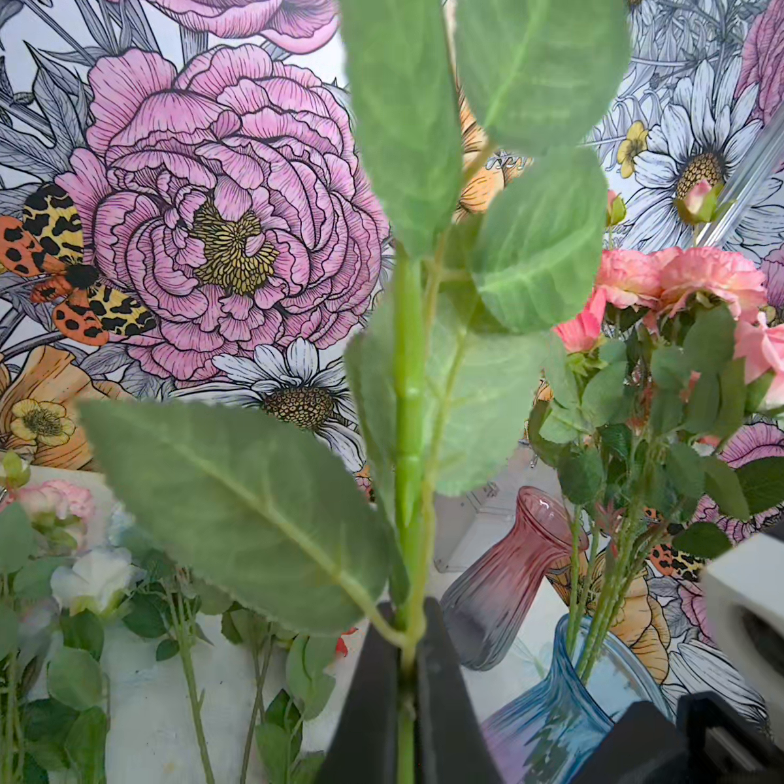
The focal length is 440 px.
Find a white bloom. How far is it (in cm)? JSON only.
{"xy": [91, 583], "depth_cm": 37.6}
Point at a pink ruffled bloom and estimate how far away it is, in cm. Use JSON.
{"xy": [217, 186], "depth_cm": 45.5}
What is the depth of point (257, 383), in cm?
58.5
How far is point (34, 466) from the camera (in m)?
0.498
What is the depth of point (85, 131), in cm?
39.0
